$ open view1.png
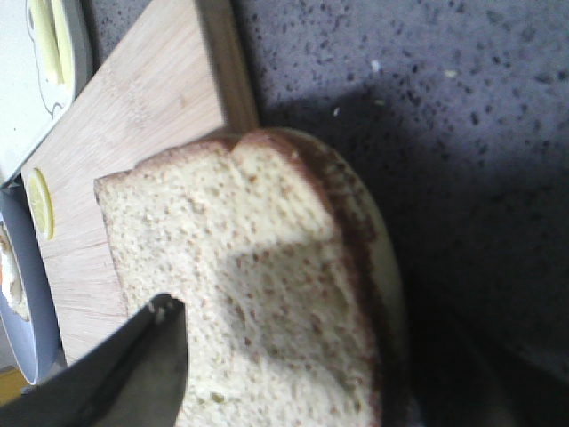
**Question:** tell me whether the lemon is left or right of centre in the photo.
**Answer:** left

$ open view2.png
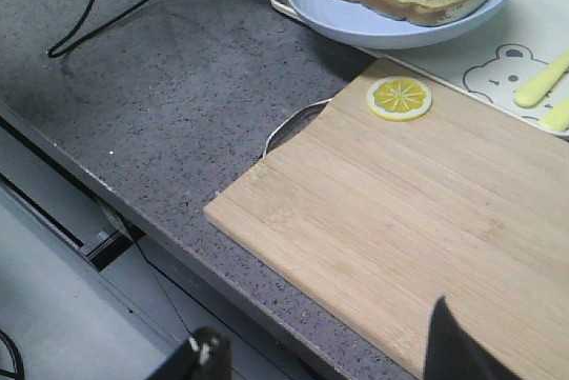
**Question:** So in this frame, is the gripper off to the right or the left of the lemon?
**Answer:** left

